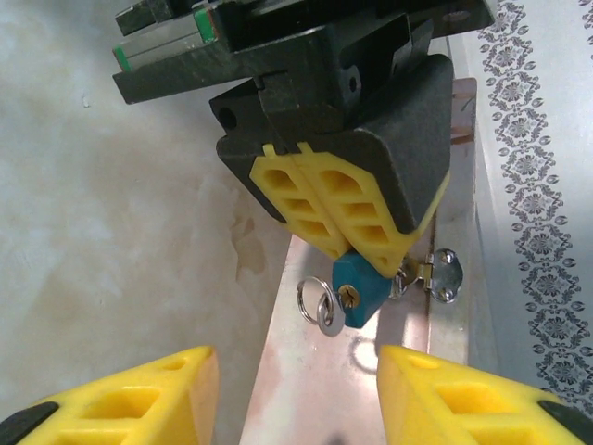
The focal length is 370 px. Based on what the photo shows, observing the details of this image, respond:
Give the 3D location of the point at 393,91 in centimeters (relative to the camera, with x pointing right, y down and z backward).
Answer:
(2.3, -3.2, -8.7)

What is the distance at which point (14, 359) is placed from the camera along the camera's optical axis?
15.6cm

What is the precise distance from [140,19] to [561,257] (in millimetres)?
597

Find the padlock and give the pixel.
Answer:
[359,283]

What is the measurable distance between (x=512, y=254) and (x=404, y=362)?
1.852ft

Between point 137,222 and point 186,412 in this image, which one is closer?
point 186,412

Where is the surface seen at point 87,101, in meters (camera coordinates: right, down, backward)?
(-0.113, -0.067, -0.194)

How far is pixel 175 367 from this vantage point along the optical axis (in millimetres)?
80

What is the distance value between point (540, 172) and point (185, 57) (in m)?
0.594

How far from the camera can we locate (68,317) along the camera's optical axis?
172 millimetres

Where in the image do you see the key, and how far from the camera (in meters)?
[327, 314], 0.115 meters

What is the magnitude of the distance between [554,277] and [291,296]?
49.9 cm

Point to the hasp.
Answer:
(442, 275)

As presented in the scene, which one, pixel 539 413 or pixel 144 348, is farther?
pixel 144 348

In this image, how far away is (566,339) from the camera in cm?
50.1

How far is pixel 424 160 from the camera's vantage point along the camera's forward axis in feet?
0.310

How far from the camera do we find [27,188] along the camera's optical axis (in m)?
0.169

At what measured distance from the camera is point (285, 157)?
9.2cm

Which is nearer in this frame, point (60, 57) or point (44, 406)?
point (44, 406)

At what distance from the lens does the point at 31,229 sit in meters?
0.168
